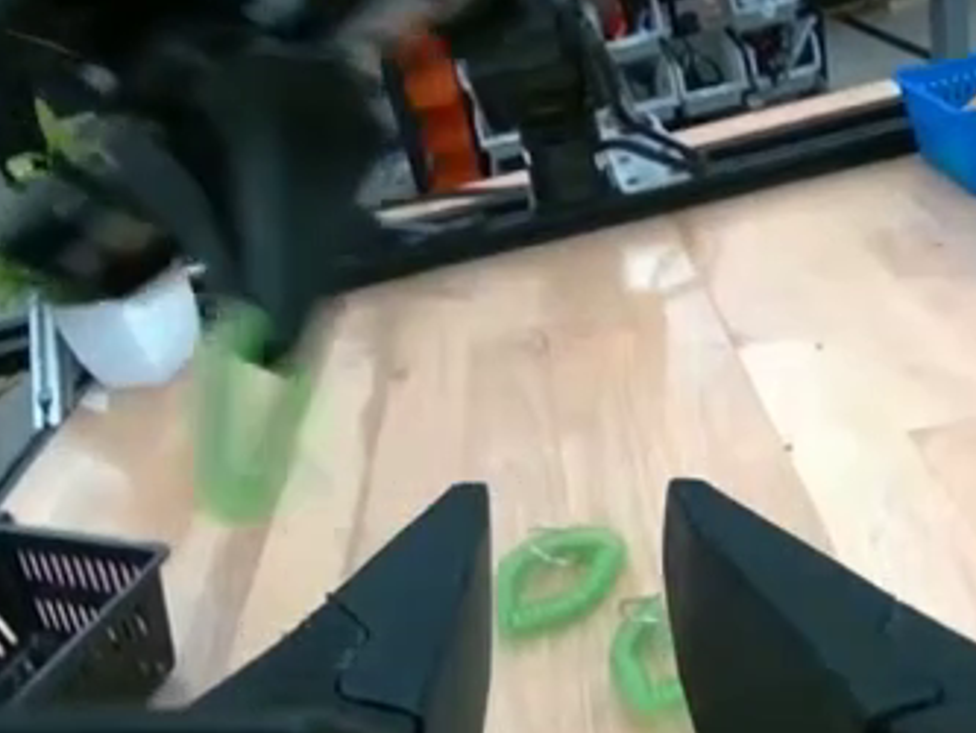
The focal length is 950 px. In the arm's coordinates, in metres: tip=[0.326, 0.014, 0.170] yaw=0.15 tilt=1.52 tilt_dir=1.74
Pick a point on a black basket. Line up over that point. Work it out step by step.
Black basket: at (27, 625)
Spot straight below the gripper: below the picture
Gap right in the picture ≈ -0.254 m
Gap up in the picture ≈ 0.233 m
Picture right, in the arm's axes = (cos(yaw), sin(yaw)) = (cos(0.15), sin(0.15)) = (0.989, 0.149)
Picture up, in the arm's axes = (-sin(yaw), cos(yaw)) = (-0.149, 0.989)
Move = gap right · picture right + gap up · picture up = -0.254 · (0.989, 0.149) + 0.233 · (-0.149, 0.989) = (-0.286, 0.193) m
New position = tip + move = (0.326, 0.014) + (-0.286, 0.193) = (0.040, 0.207) m
Distance to move = √((-0.286)² + 0.193²) = 0.345 m
Lined up to begin with (within 0.02 m)? 0.345 ≥ 0.02, so no
